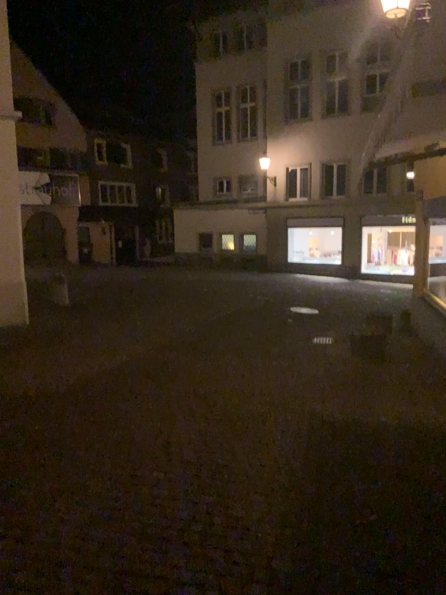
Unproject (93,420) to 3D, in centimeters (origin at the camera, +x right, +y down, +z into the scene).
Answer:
(-111, 112, 426)

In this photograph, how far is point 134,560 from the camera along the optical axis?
243cm

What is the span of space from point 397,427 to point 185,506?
225 cm

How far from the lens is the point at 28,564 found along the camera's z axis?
234 centimetres

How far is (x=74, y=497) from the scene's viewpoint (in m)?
2.97

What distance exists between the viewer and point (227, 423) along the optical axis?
4.37 metres

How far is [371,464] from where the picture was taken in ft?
12.1

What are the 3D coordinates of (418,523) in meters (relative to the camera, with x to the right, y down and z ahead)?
(1.13, 1.34, 2.85)

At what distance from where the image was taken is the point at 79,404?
15.2 feet

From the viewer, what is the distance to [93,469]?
132 inches

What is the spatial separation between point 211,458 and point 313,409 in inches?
57.0

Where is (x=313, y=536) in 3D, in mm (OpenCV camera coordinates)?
(505, 1355, 2730)

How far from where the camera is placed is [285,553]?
8.44ft

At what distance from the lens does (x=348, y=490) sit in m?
3.29
